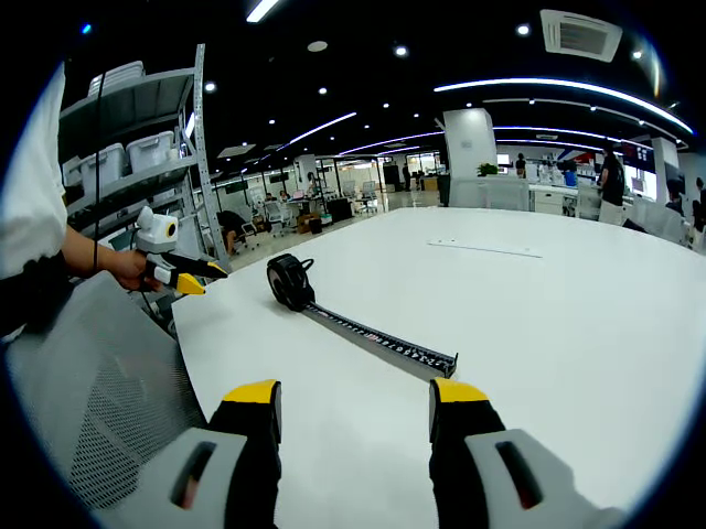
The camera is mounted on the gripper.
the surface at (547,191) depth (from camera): 2.255 metres.
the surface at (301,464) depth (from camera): 0.131 metres.
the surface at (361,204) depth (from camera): 5.253 metres.
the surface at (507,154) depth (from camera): 4.894 metres.
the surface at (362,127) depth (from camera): 5.042 metres.
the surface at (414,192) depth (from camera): 5.171 metres.
